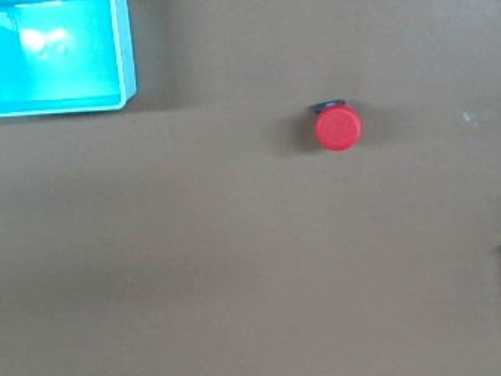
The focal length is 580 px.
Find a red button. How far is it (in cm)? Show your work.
Position in the image: (339, 121)
Edges: (315, 127), (360, 127)
Size in the image = 360 - 315 = 45 px
True size ≈ 3.7 cm
Distance = focal length · true size / size in the image = 580 · 3.7 / 45 = 47.7 cm
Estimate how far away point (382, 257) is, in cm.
58.4
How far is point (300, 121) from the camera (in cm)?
55.5
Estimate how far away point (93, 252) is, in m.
0.58
